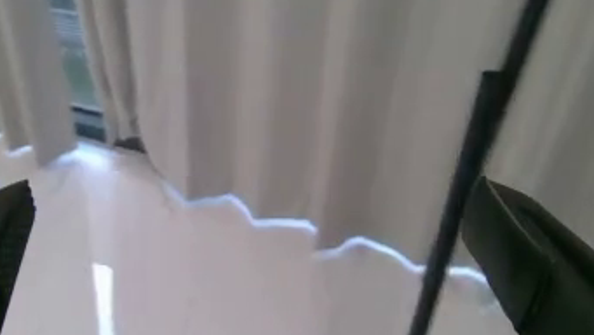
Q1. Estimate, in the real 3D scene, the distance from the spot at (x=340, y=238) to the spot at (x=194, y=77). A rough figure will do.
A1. Roughly 0.6 meters

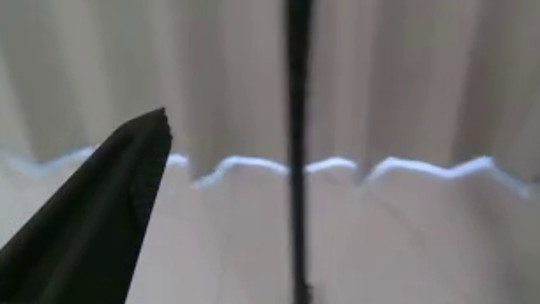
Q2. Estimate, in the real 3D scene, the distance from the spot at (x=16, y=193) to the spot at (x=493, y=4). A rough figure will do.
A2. Roughly 1.2 meters

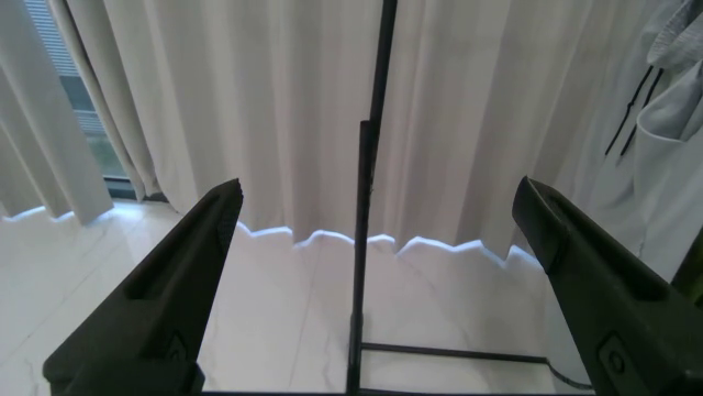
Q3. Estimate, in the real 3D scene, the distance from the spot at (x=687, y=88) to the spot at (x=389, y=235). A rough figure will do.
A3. Roughly 1.1 meters

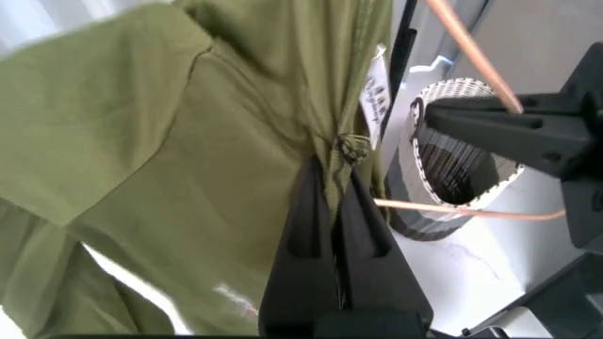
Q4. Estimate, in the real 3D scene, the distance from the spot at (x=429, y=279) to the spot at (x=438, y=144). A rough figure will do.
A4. Roughly 0.5 meters

